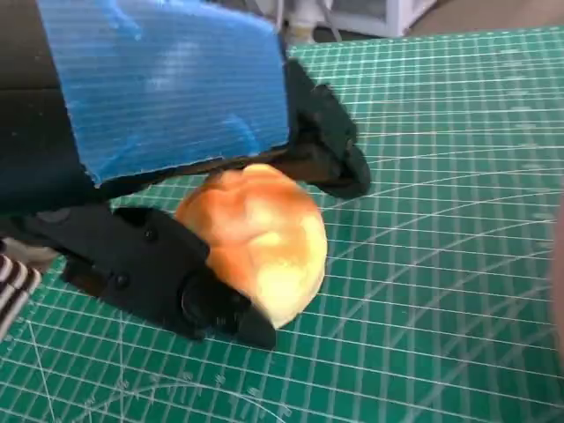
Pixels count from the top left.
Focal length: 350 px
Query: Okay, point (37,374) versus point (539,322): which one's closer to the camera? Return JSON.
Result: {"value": "point (539,322)"}
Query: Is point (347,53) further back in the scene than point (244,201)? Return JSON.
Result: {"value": true}
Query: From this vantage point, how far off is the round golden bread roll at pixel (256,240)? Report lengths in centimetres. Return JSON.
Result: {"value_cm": 12.8}
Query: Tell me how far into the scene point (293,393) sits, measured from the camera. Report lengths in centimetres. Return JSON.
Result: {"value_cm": 14.0}
